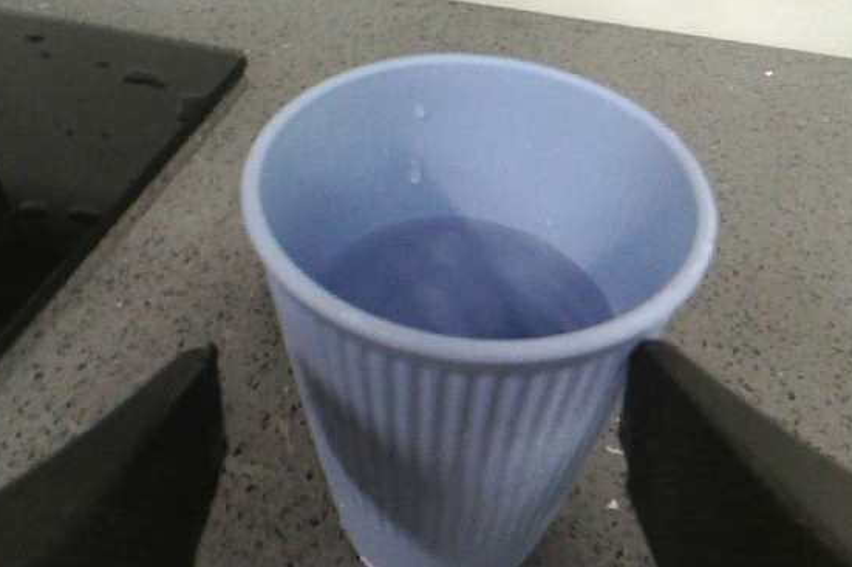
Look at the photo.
How far does the light blue cup at <452, 441> lie from the point of view of this shot (cm)? Round it. Return JSON.
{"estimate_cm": 12}

